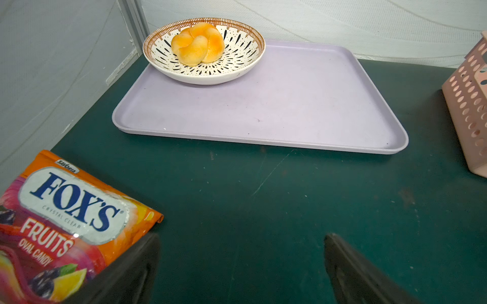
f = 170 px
How far does the patterned plate near x=244, y=40 lie from the point of view of this shot in cm? Answer in JSON.

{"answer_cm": 33.2}

Straight-line distance, gripper fingertips to the candy bag near x=71, y=223 in cm? Answer in JSON.

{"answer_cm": 14.1}

Give me the side offset to the patterned plate near x=244, y=40, measured from the fingertips. Use cm. Answer in JSON. Count right as positive.

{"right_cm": 0.7}

